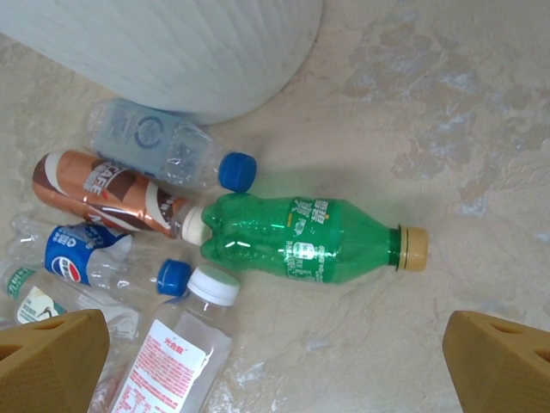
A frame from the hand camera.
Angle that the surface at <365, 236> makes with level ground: 29 deg
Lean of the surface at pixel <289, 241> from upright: 81 deg
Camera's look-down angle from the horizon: 72 deg
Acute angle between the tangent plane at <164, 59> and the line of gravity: 4 deg
